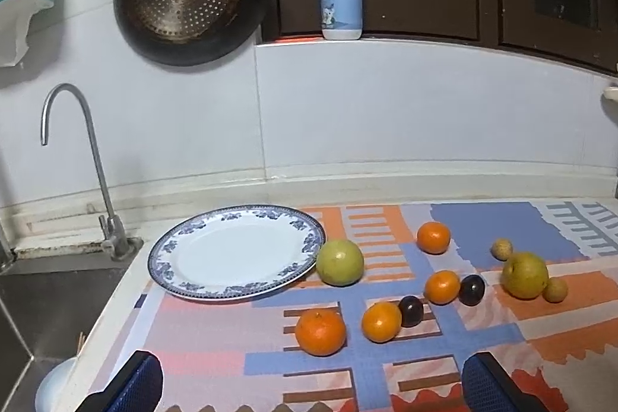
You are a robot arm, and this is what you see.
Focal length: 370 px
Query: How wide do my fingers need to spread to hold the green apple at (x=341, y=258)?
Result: Somewhere near 48 mm.
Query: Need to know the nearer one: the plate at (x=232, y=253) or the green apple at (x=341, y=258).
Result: The closer one is the green apple.
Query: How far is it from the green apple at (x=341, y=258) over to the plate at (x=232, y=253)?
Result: I get 150 mm.
